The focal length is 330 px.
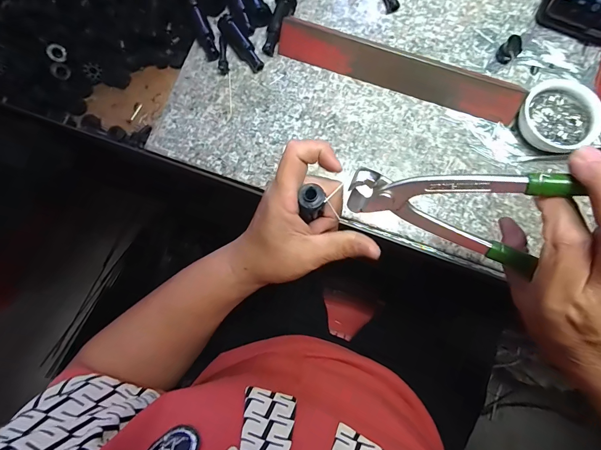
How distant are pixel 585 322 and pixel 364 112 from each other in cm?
26.2

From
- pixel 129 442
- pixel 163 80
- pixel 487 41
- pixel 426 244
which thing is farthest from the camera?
pixel 163 80

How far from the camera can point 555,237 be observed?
0.553ft

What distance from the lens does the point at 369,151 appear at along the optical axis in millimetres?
341

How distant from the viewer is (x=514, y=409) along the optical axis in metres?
0.972

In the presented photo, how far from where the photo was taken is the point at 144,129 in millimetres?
381

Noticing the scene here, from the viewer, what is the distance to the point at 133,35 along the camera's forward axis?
381mm

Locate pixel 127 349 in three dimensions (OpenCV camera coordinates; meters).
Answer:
(-0.148, 0.106, 0.287)

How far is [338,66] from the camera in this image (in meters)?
0.363

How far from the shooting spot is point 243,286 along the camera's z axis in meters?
0.272

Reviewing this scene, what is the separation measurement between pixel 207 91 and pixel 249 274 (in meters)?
0.225

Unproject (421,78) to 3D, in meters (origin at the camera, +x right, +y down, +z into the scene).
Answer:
(0.133, -0.160, 0.350)

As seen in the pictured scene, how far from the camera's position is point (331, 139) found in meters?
0.346

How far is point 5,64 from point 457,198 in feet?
1.726

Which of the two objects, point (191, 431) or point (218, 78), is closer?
point (191, 431)

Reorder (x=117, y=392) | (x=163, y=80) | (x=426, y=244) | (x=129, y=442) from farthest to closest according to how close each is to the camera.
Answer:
(x=163, y=80)
(x=426, y=244)
(x=117, y=392)
(x=129, y=442)

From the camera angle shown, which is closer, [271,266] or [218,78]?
[271,266]

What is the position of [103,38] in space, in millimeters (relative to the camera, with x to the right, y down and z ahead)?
(-230, -219, 386)

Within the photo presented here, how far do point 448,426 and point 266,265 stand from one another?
37.2 cm

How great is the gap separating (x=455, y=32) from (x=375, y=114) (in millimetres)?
139

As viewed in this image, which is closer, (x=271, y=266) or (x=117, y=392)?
(x=271, y=266)

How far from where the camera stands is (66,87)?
1.281 feet

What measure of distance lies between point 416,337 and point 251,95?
399 mm
